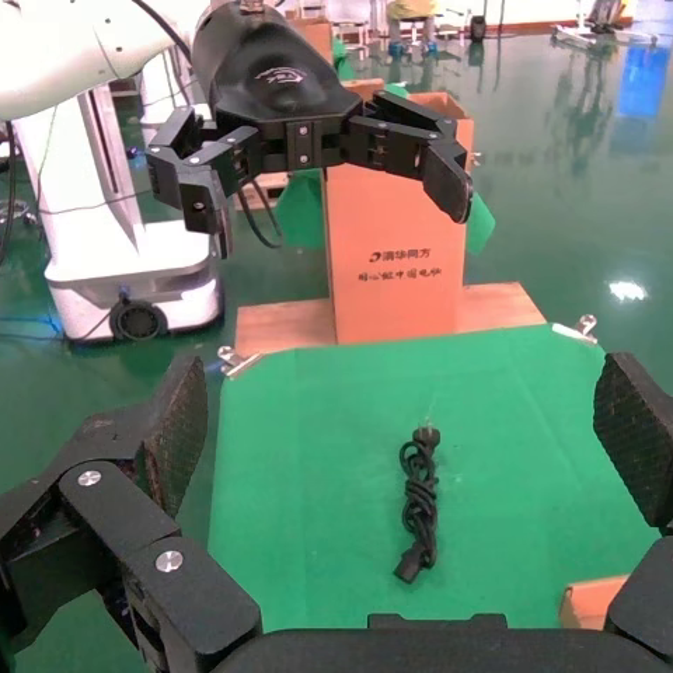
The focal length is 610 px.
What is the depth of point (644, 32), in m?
4.957
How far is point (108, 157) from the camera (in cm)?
186.9
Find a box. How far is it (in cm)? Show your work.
Location: (397, 241)
Opposite edges: (328, 254), (463, 254)
Size in pixels = 463 - 328 = 135 px
Physical size: about 34.9 cm
Depth = focal length * physical size / size in pixels = 610 * 34.9 / 135 = 157.7 cm
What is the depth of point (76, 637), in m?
1.058
